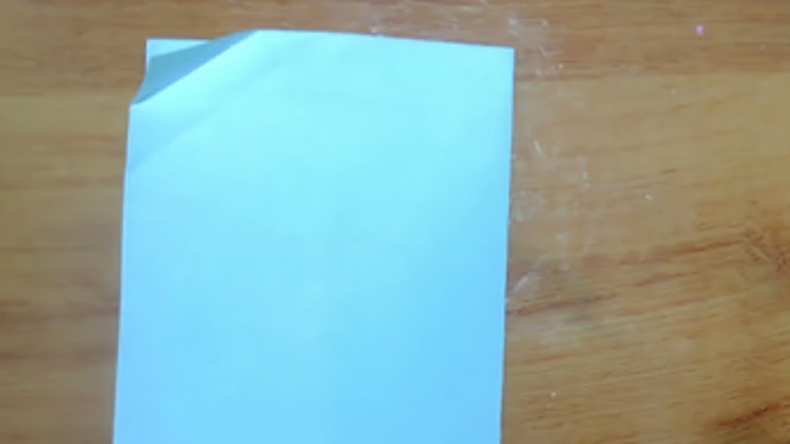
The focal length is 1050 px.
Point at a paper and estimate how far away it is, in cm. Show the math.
Pixel: (319, 166)
Edge pixels: (121, 303), (502, 316)
Size in pixels = √((502 - 121)² + (316 - 303)²) = 381 px
True size ≈ 15.3 cm
Depth = focal length × true size / size in pixels = 1050 × 15.3 / 381 = 42.2 cm
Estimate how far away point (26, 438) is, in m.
0.43
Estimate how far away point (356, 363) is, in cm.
42.3
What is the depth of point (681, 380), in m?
0.42
